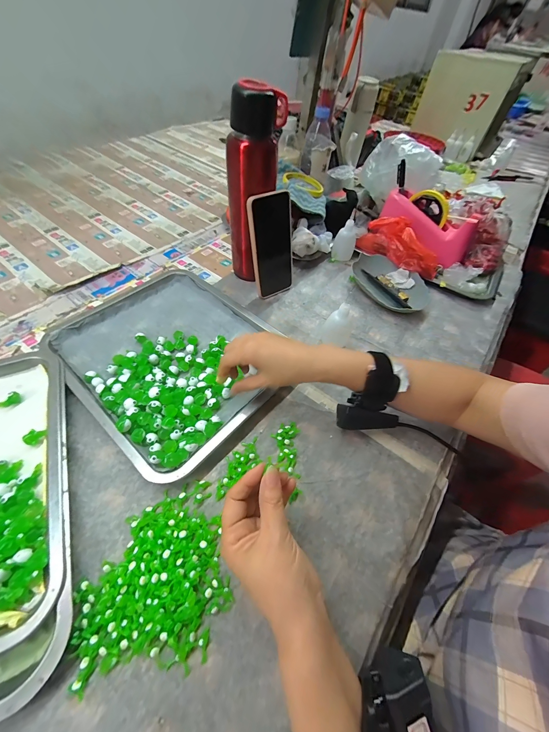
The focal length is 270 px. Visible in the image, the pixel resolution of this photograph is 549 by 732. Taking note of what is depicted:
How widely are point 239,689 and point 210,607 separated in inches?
2.32

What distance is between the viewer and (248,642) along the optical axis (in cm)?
23.8

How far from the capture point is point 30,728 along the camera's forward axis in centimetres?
20.5

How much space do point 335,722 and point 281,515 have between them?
0.405ft

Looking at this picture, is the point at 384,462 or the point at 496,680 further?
the point at 384,462

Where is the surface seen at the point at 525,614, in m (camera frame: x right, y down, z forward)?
(0.162, 0.161, 0.178)

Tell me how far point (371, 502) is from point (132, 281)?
1.717 feet

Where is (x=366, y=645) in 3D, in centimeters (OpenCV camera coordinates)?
(8.1, 24.7, 24.3)

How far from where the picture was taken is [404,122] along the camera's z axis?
135.3cm

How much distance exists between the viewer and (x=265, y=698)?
21.9cm

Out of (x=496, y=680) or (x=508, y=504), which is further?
(x=508, y=504)

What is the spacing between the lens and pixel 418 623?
29.2 centimetres

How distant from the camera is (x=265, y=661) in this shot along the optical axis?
0.232 metres

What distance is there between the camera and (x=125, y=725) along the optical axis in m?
0.207

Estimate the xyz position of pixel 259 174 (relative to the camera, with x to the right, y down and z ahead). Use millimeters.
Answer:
(-23, -284, 406)

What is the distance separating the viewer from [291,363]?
1.006ft

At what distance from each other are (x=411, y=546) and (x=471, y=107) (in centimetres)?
141.4

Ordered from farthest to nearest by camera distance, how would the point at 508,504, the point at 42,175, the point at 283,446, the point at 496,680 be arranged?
the point at 508,504 → the point at 42,175 → the point at 283,446 → the point at 496,680

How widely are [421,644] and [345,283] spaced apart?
0.522 m

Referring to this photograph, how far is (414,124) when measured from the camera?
132.0 centimetres

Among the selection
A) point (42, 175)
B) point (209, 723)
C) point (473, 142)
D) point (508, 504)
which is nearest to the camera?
point (209, 723)

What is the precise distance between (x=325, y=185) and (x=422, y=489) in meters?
0.702

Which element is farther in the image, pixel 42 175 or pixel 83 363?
pixel 42 175
